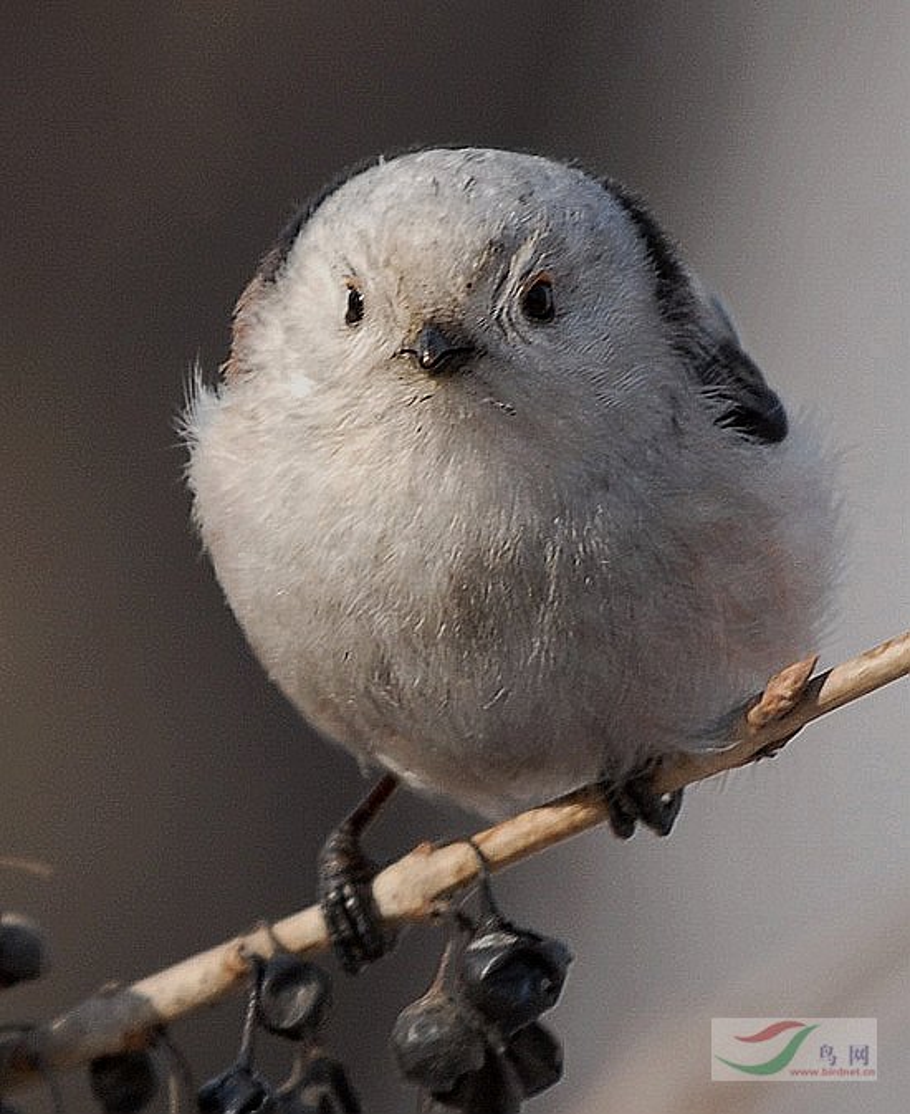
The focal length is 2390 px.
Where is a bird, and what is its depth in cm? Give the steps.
Pixel: (502, 492)
Opposite edges: (376, 161), (627, 830)
Apparent size = sqrt((627 - 376)^2 + (830 - 161)^2) = 715 px
True size ≈ 6.2 cm
Depth = focal length * true size / apparent size = 2390 * 6.2 / 715 = 20.7 cm
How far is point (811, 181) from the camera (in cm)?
29.0
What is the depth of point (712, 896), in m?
0.289
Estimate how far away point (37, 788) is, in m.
0.289
